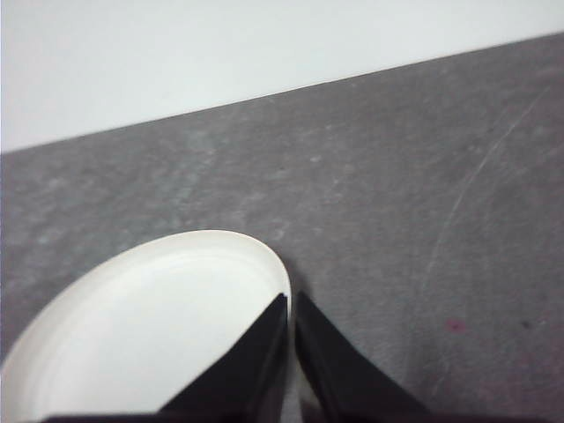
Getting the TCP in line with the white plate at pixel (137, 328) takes 11.6 centimeters to the left and 12.2 centimeters down.
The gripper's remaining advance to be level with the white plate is 14.7 centimeters.
